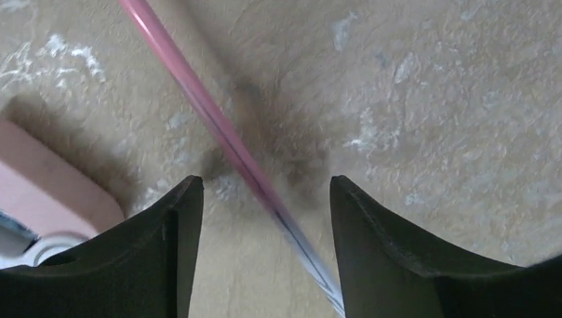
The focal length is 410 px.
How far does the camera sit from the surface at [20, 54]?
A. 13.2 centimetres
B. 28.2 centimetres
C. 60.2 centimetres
A. 13.2 centimetres

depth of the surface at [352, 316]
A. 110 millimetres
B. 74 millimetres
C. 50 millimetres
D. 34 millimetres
A. 110 millimetres

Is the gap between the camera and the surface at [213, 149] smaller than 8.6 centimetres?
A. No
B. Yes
A. No

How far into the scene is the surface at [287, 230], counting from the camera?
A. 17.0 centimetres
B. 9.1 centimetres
A. 17.0 centimetres

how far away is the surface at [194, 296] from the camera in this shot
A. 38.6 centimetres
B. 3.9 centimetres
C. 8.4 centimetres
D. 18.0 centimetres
D. 18.0 centimetres

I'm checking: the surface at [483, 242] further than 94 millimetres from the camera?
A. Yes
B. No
A. Yes

